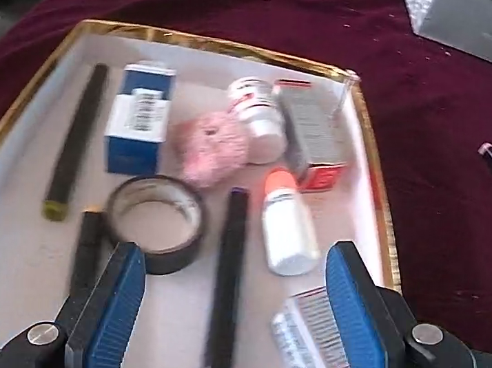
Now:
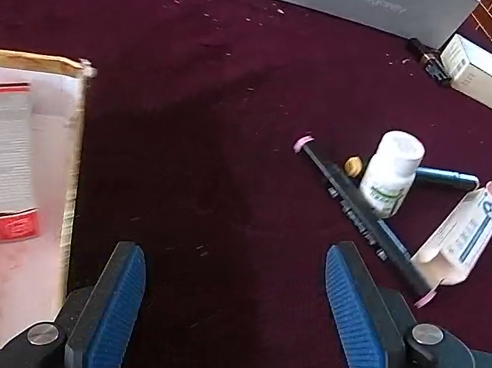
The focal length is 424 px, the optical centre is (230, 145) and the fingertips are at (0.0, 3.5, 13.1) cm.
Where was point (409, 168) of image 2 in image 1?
out of view
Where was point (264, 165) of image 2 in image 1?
[461, 162]
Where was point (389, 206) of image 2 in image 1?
out of view
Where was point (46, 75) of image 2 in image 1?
[319, 78]
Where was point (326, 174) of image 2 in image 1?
out of view
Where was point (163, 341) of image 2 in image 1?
[423, 268]
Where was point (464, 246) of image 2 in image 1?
out of view
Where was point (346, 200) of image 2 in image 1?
out of view
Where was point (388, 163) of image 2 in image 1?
out of view
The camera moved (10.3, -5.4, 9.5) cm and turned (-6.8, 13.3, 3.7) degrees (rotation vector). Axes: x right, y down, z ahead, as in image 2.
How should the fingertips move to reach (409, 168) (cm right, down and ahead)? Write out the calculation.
Match in image 1: out of view, so can't triangulate
Depth: about 25.7 cm
Right of the camera: about 11.5 cm
Down from the camera: about 1.5 cm
Offset = (right, down, depth) - fingertips = (11.5, 1.5, 25.7) - (0.0, 3.5, 13.1) = (11.5, -2.0, 12.6) cm
Between the fingers? no
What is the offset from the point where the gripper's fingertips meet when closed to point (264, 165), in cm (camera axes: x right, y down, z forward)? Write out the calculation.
Match in image 1: (461, 162)
Lens distortion: too large to triangulate
Depth: about 28.9 cm
Right of the camera = (x - centre x) * depth / focal length = (264 - 230) * 28.9 / 424 = 2.3 cm
Down from the camera = (y - centre y) * depth / focal length = (165 - 145) * 28.9 / 424 = 1.4 cm
Offset = (right, down, depth) - fingertips = (2.3, 1.4, 28.9) - (0.0, 3.5, 13.1) = (2.3, -2.1, 15.8) cm
Between the fingers? no
